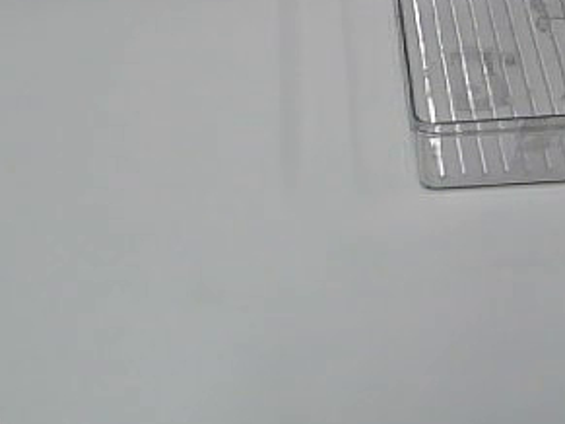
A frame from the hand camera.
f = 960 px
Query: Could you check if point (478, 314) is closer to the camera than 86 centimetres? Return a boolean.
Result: True
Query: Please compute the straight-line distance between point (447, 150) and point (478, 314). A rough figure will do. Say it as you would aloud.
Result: Nine centimetres
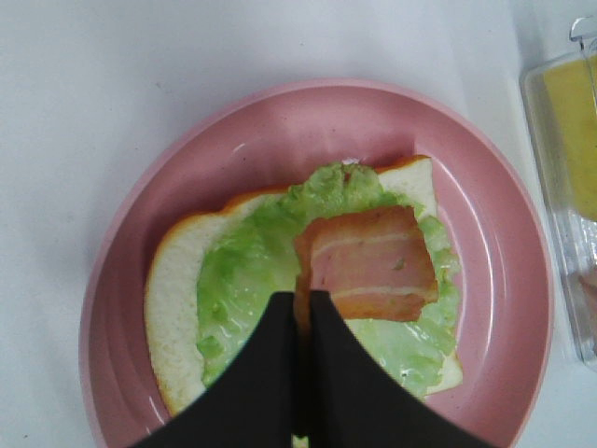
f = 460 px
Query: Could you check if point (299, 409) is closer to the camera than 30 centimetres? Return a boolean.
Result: True
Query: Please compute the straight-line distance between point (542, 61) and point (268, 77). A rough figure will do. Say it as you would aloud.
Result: Fifteen centimetres
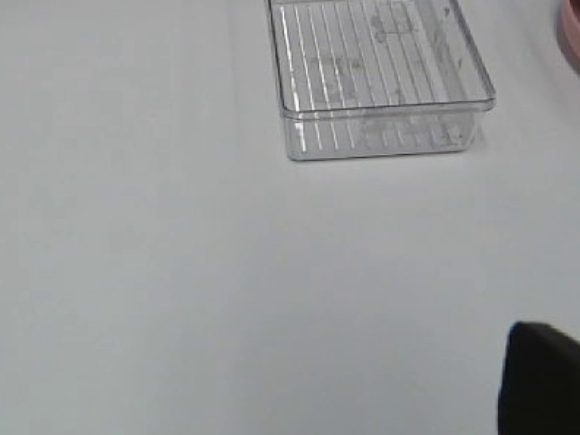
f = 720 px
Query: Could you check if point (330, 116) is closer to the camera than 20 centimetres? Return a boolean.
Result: False
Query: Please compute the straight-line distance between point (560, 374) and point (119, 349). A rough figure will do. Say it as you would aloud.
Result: Thirty-two centimetres
